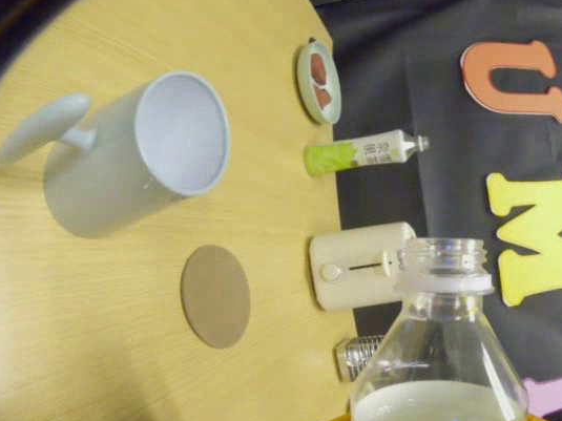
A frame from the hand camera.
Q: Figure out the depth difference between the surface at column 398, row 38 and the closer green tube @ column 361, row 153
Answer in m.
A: 0.235 m
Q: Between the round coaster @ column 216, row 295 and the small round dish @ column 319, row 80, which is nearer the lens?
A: the round coaster
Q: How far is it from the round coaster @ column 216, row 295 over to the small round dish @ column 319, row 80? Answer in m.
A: 0.541 m
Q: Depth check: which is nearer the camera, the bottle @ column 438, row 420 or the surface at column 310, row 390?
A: the bottle @ column 438, row 420
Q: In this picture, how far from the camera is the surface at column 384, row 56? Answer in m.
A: 0.776 m
